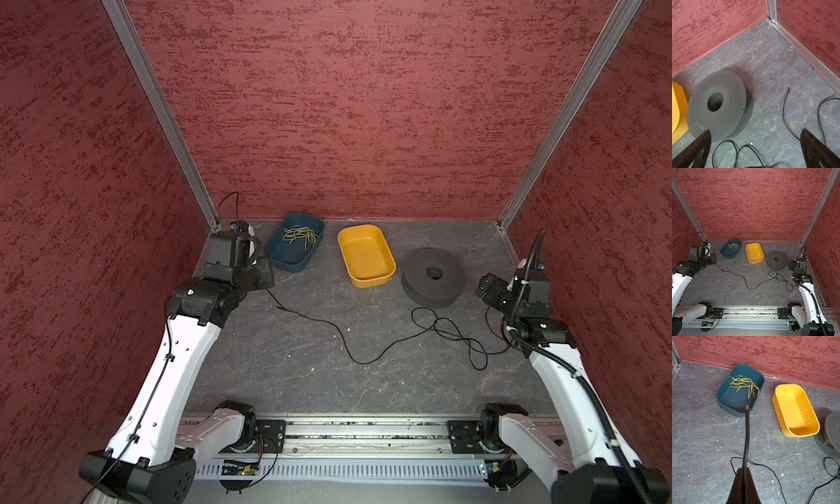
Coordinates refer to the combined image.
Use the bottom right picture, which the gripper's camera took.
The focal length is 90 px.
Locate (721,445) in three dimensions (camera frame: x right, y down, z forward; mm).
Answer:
(-141, 97, 364)

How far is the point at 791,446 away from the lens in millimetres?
456

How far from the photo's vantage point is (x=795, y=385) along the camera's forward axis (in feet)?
1.653

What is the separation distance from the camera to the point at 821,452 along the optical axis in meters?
0.493

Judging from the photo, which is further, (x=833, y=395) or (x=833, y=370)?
(x=833, y=395)

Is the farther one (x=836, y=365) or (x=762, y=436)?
(x=836, y=365)

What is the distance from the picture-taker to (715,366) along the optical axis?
1.605 feet

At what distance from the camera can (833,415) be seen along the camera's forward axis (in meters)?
0.502

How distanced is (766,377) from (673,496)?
0.626 m

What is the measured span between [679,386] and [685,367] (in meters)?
0.113

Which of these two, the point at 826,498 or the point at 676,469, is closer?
the point at 676,469

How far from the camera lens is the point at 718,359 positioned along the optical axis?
0.484 meters

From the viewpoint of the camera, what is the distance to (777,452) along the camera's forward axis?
42.7 cm

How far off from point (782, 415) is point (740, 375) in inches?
11.38

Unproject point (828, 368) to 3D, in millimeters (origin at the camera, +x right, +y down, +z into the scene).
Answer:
(383, -261, 568)

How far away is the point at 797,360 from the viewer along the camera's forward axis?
51.5 centimetres

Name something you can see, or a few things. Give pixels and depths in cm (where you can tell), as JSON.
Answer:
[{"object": "cable", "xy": [747, 430]}, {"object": "blue tray", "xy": [733, 412], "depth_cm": 37.7}]

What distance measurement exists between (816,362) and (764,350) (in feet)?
0.912
